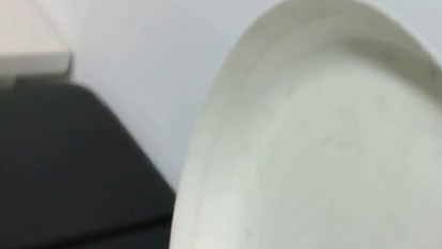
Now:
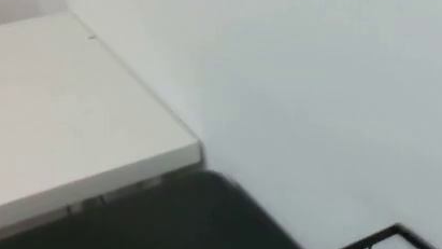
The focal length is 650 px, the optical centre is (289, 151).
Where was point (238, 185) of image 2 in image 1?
[109, 106]
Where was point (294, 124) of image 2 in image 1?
[202, 59]
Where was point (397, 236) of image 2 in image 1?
hidden
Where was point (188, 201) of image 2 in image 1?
[62, 109]
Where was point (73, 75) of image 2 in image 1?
out of view
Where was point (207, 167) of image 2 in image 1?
[73, 79]
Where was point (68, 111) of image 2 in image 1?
out of view
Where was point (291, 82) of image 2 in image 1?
[213, 16]
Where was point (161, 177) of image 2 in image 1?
[15, 79]
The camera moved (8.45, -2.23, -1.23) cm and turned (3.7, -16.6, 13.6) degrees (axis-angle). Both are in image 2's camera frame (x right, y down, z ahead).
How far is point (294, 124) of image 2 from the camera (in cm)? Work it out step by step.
Match in image 1: (202, 59)
Lens distortion: small
Corrected for the turn = (202, 59) rotated by (-3.7, 16.6, -13.6) degrees = (376, 102)
Shift in x = 376 - 294 = 82 px
Pixels from centre = 376 - 289 = 87 px
Depth = (focal length × move right - pixels from centre × move ahead) / shift = (650 × 8.45 - 87 × (-1.23)) / 82 = (5492.5 - (-107.01)) / 82 = 5599.51 / 82 = 68.3 cm
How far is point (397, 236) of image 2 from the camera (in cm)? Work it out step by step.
Match in image 1: hidden, so can't triangulate
Estimated depth ≈ 59.0 cm
